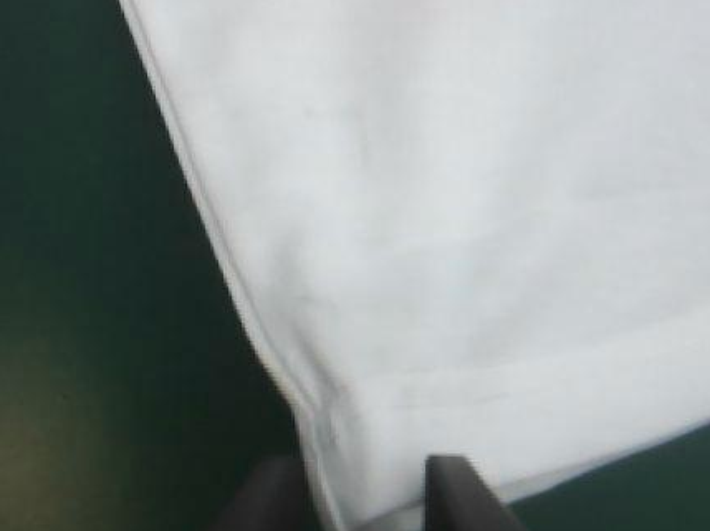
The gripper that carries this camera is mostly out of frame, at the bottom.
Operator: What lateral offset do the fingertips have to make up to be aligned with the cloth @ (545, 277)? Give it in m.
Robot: 0.039 m right
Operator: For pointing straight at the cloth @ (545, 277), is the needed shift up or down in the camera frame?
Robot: up
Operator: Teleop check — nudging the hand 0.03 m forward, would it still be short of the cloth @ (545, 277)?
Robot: yes
